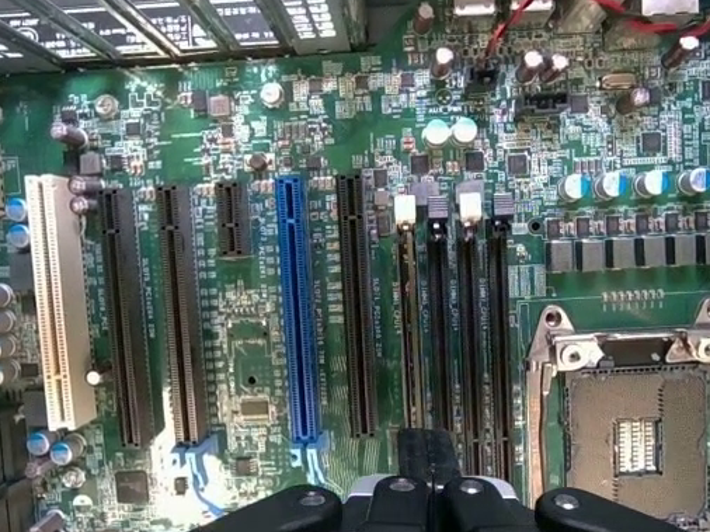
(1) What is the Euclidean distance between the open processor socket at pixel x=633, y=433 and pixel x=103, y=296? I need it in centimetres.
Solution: 19.6
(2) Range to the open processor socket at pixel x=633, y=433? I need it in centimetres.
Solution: 18.9
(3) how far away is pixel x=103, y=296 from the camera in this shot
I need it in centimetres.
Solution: 20.2
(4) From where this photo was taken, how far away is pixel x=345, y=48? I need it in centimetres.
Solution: 19.2
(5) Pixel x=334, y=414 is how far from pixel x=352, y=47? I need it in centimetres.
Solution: 12.9
